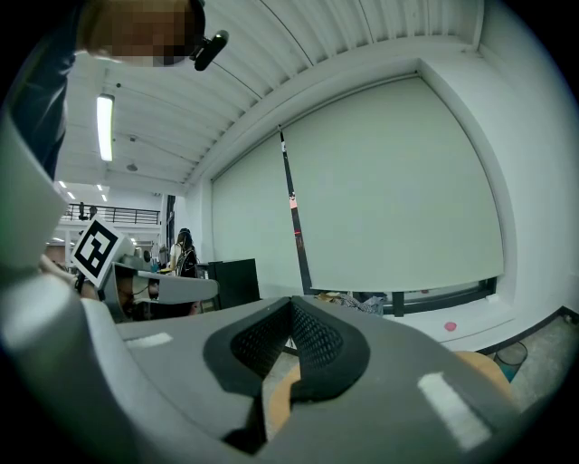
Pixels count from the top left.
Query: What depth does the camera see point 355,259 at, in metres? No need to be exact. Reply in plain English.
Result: In this image, the depth of point 355,259 is roughly 1.0 m.
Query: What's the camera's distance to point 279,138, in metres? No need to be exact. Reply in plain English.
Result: By my estimate, point 279,138 is 1.4 m from the camera.
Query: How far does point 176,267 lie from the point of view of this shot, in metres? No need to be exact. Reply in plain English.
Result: Point 176,267 is at a depth of 1.4 m.
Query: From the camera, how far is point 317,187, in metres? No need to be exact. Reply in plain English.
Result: The depth of point 317,187 is 1.2 m.
